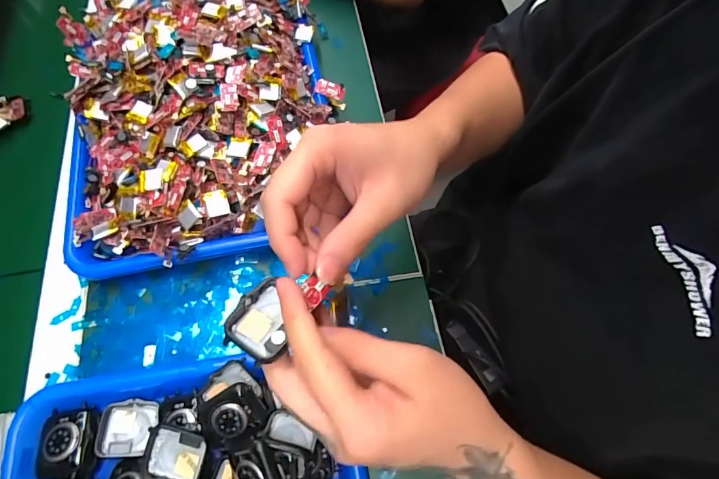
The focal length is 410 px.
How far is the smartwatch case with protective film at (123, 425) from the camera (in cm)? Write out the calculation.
Endpoints: (99, 424), (157, 424)
Physical size ~ 4.4 cm
Size in pixels = 157 - 99 = 58 px
Depth = focal length * physical size / size in pixels = 410 * 4.4 / 58 = 31.1 cm
